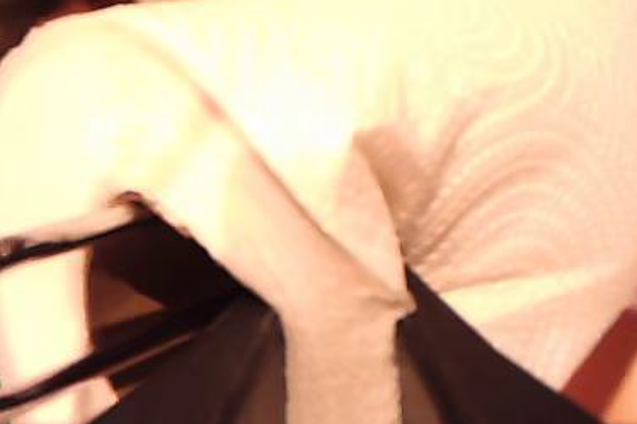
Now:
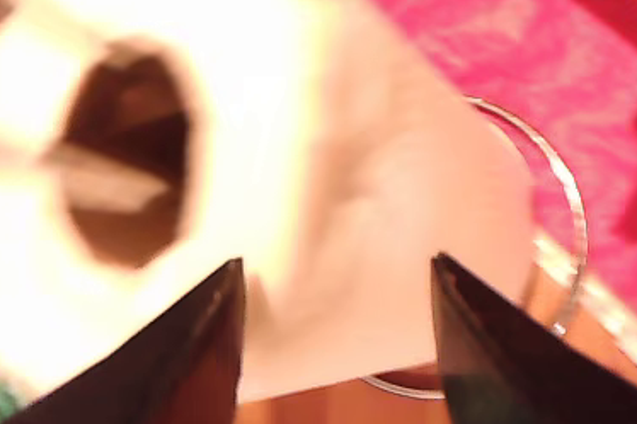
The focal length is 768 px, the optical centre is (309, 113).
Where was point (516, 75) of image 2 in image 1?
hidden
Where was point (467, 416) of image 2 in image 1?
on the gripper
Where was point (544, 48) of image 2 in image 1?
out of view
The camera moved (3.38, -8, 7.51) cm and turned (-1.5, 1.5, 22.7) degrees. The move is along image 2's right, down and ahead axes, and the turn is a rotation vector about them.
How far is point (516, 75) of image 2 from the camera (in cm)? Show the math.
Match in image 1: hidden, so can't triangulate
Depth: about 35.2 cm
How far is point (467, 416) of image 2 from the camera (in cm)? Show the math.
Match in image 1: it moves with the camera, so can't triangulate
Depth: about 10.9 cm
